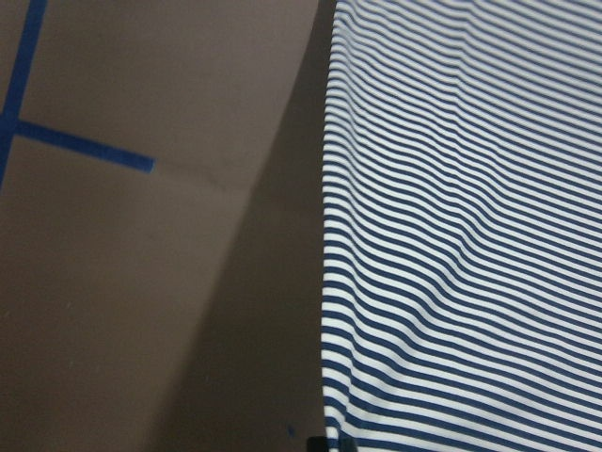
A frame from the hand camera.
By my estimate, pixel (145,424) is twenty-seven centimetres from the camera.
Straight-line distance, pixel (47,406) to pixel (97,334): five centimetres.
The distance from the camera to pixel (17,272) comes out to twenty-seven centimetres.
